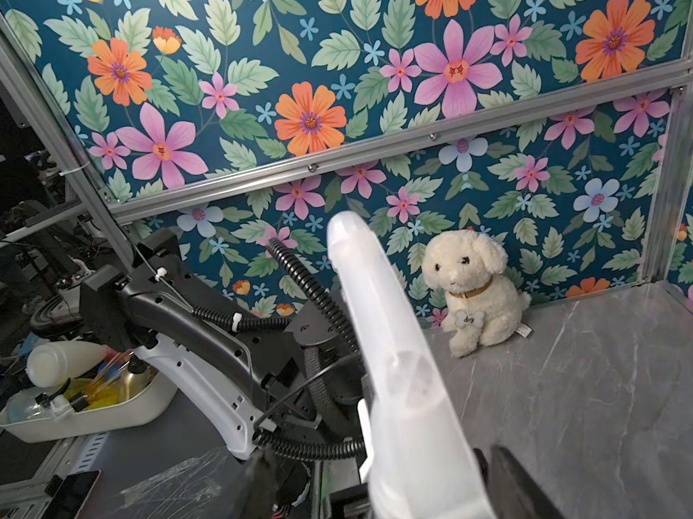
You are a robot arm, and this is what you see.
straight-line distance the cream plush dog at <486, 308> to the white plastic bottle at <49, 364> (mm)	888
